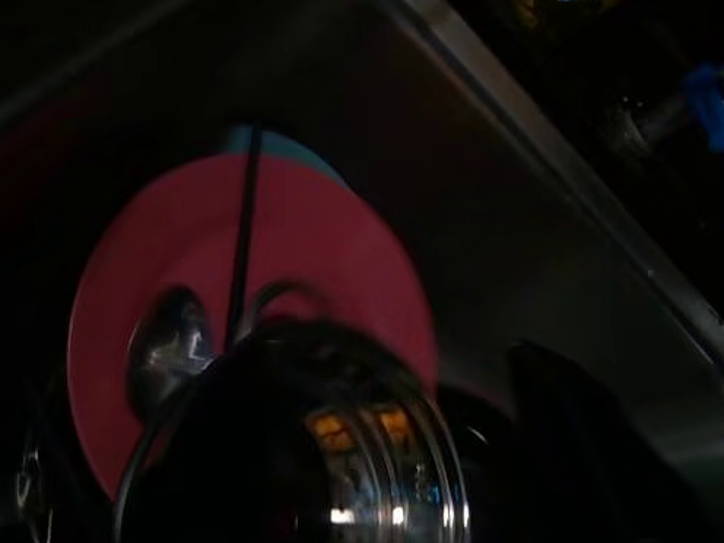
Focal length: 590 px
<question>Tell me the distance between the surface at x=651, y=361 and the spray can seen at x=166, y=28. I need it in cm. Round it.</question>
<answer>Not found</answer>
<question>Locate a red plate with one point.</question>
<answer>x=272, y=267</answer>
